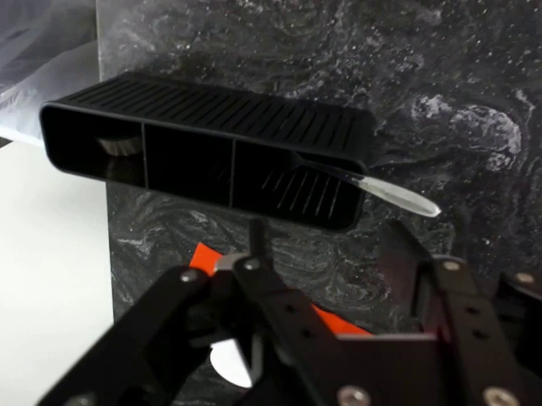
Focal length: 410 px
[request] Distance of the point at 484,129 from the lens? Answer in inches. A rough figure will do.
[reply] 14 inches
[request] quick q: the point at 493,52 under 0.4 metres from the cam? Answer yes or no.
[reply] Yes
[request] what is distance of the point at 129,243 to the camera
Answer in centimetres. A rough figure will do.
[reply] 55 centimetres
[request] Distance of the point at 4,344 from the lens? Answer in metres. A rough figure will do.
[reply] 0.65 metres
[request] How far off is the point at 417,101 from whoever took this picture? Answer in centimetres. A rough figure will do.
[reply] 35 centimetres
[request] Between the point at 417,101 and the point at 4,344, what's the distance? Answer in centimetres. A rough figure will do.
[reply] 70 centimetres
